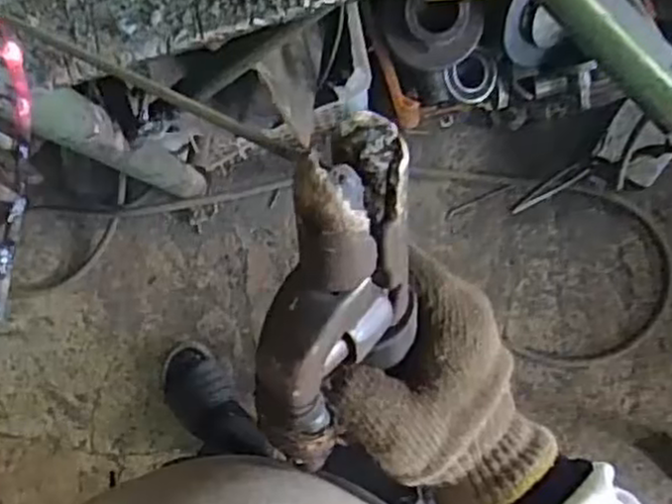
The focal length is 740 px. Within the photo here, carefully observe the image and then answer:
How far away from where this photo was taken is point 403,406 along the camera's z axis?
1.033ft

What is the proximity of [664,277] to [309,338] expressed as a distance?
1080mm

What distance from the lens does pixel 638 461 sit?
121.5 cm

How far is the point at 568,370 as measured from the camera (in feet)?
3.987

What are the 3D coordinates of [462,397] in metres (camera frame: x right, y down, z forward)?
(0.054, 0.064, 0.324)

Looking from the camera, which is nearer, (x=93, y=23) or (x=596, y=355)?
(x=93, y=23)

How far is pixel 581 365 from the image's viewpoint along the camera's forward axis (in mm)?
1216

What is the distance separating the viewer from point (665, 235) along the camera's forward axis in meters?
1.192

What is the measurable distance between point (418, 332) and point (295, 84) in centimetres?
71.4

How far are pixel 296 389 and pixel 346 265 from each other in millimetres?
52

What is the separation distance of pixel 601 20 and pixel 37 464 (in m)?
1.202

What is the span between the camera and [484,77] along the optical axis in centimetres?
112.9

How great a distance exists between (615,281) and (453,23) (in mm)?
481

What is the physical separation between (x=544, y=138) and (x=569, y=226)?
141mm

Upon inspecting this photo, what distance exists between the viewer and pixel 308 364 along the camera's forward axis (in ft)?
0.853

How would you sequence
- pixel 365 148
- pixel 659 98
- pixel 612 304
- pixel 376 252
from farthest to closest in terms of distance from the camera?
pixel 612 304
pixel 659 98
pixel 376 252
pixel 365 148

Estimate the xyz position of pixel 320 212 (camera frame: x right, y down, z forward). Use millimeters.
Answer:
(-5, -11, 224)

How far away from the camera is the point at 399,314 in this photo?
0.307 metres

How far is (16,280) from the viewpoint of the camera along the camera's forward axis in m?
1.244

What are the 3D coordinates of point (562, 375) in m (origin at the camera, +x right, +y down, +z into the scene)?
(0.359, 0.200, 1.213)

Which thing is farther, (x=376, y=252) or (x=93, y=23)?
(x=93, y=23)

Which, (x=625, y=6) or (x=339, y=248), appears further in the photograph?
(x=625, y=6)

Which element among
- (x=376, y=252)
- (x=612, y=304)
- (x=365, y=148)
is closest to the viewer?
(x=365, y=148)
